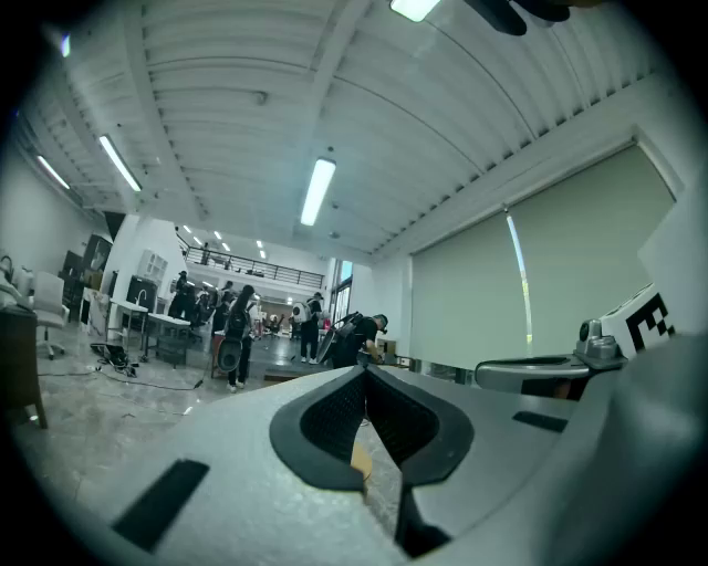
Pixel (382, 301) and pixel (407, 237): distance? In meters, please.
1.30 m
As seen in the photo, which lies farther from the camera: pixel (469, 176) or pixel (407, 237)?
pixel (407, 237)
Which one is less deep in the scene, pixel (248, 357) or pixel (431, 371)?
pixel (248, 357)
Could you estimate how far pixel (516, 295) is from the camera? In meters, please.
1.35 m
